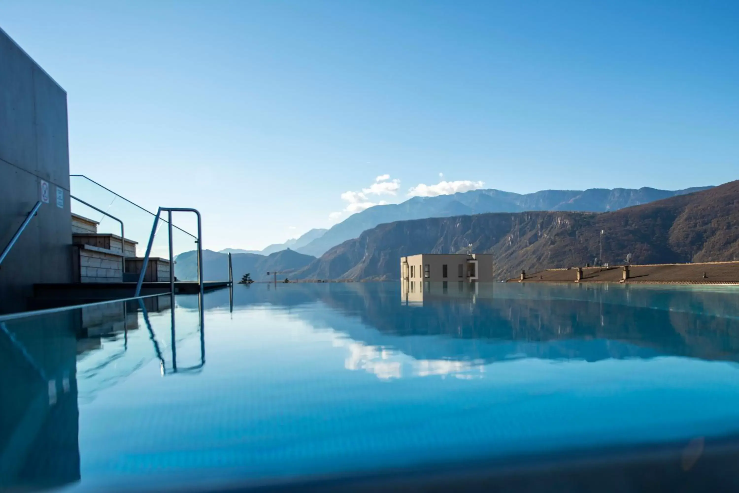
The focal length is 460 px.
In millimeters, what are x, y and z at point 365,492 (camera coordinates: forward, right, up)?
(1268, -11, -681)

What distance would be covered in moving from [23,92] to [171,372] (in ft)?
23.7

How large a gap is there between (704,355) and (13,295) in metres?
8.41

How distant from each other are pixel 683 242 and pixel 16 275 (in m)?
91.3

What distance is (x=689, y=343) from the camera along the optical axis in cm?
380

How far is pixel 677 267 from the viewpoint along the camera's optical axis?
1080 inches

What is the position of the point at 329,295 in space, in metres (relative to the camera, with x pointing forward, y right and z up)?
(13.30, -1.15, -1.44)

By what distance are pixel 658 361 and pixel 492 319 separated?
277cm

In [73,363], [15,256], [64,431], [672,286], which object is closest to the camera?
[64,431]

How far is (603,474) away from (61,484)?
158cm

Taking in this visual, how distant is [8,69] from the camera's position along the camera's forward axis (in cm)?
699

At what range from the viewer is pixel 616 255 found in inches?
3036

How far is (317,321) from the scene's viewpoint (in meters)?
5.85

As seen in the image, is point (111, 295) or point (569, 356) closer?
point (569, 356)

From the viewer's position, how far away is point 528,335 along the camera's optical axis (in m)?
4.34

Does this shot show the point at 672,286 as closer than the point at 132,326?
No

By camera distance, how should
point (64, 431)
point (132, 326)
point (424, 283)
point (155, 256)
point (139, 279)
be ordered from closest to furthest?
point (64, 431)
point (132, 326)
point (139, 279)
point (155, 256)
point (424, 283)

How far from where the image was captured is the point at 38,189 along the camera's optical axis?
25.7 feet

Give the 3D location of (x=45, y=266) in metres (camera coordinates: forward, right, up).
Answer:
(7.72, -5.47, -0.33)

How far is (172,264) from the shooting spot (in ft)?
31.5

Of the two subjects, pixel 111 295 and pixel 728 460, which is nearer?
pixel 728 460

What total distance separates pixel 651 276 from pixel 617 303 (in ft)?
71.4

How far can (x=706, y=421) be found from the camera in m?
1.77
